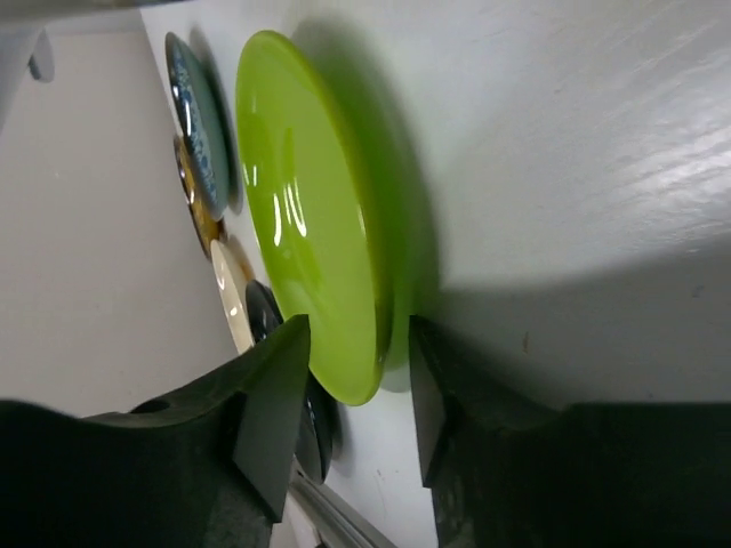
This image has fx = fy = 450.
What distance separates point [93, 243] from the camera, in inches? 24.7 in.
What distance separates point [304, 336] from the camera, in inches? 5.3 in.
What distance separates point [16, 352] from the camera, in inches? 22.3 in.
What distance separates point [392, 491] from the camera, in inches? 8.9 in.
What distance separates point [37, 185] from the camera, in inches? 24.4 in.
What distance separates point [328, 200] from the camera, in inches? 7.0 in.
